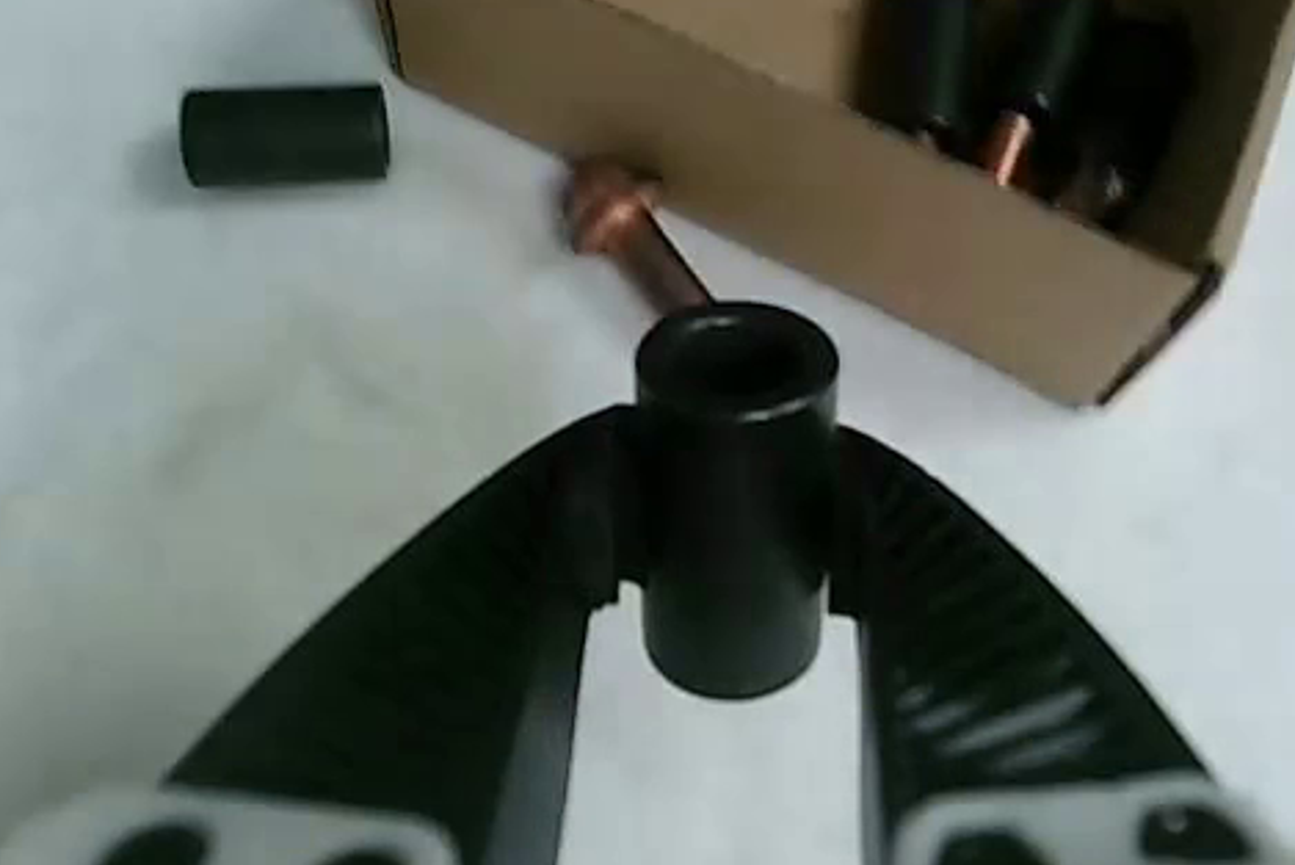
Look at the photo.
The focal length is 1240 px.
- In the real world, how wide is the upright sleeve @ (x=738, y=581)?
- Approx. 2 cm
- Determine whether the spare sleeve @ (x=283, y=136) is narrower than 0.81 cm. Write 1 for yes and 0 for no.
- 0
- I'm trying to tell which is farther from the camera, the upright sleeve @ (x=738, y=581) or the spare sleeve @ (x=283, y=136).
- The spare sleeve
- Estimate the real-world distance between the spare sleeve @ (x=283, y=136) and the cardboard box @ (x=697, y=81).
- Approx. 8 cm
- Estimate the actual length of the upright sleeve @ (x=738, y=581).
- Approx. 4 cm
